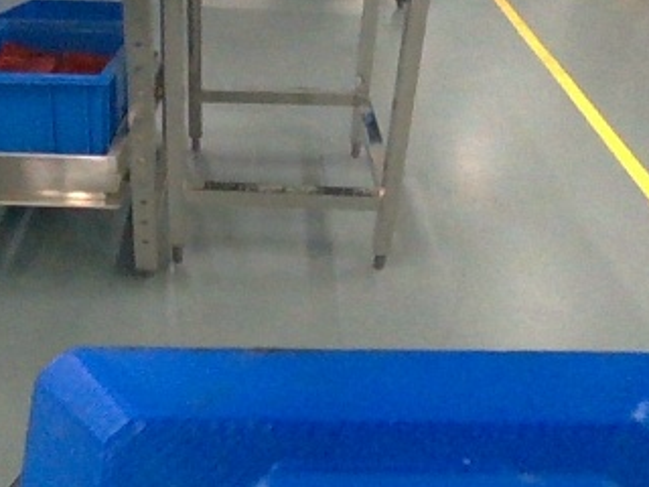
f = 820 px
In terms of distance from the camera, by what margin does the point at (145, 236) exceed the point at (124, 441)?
Around 1.70 meters.
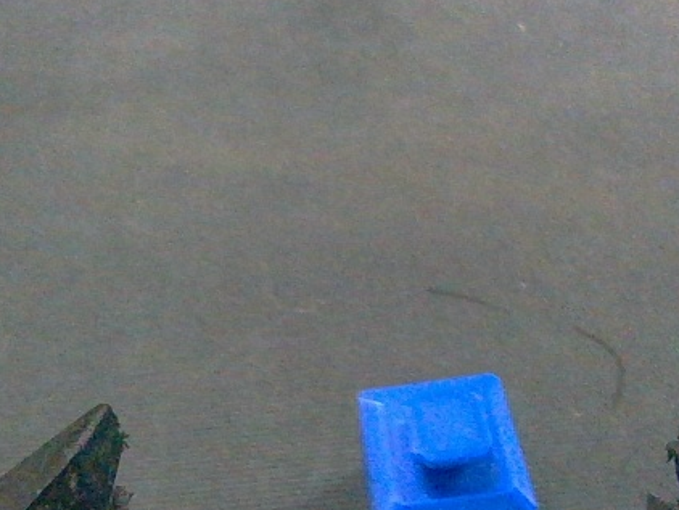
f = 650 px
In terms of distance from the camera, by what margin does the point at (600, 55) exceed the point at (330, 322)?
Around 0.15 meters.
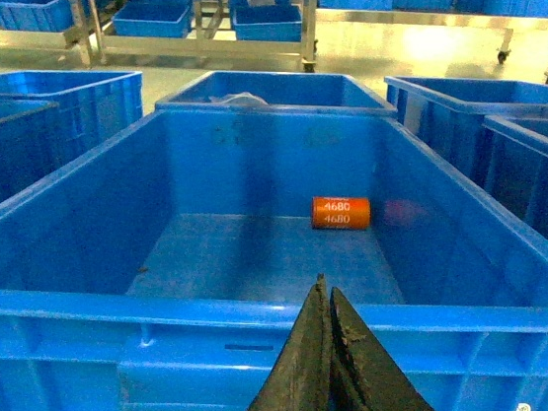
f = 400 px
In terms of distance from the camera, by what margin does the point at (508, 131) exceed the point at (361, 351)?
Around 0.42 meters.
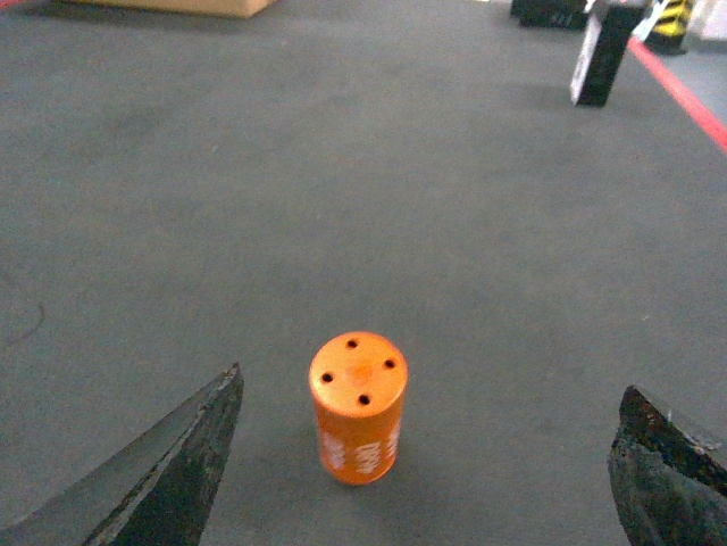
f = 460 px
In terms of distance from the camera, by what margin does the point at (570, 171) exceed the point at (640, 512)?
Around 0.43 meters.
